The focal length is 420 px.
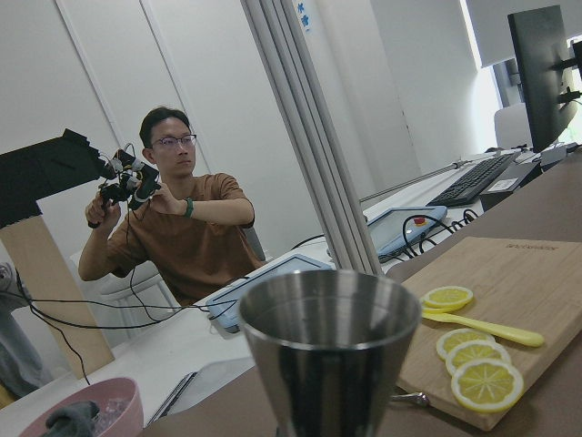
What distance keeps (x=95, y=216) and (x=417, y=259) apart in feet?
3.021

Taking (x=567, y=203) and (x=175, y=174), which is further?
(x=175, y=174)

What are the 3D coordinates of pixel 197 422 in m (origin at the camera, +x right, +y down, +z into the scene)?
(-0.111, 0.239, 0.500)

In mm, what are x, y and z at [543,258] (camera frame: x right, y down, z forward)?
(327, 48, 548)

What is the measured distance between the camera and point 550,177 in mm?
884

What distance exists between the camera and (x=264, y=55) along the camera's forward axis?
564 millimetres

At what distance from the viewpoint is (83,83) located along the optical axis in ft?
7.300

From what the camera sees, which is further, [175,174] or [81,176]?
[175,174]

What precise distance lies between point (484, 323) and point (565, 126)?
3.060 ft

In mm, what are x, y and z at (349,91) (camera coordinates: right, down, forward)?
(366, -815, 2663)

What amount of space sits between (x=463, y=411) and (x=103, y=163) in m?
0.984

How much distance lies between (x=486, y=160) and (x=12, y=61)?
87.39 inches

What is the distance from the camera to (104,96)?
2.269m

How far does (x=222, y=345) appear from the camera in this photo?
0.910m

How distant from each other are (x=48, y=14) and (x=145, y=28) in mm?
470

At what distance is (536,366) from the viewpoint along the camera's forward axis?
0.378m

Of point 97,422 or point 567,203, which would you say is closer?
point 97,422

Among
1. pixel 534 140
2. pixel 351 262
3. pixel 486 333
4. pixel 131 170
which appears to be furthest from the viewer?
pixel 131 170

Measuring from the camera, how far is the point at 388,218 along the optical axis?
125.4 centimetres

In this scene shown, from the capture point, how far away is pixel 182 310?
1210mm

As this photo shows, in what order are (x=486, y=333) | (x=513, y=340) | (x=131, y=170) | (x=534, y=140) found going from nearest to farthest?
(x=513, y=340)
(x=486, y=333)
(x=534, y=140)
(x=131, y=170)

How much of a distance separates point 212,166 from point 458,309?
2227mm

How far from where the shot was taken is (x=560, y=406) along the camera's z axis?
1.136 ft
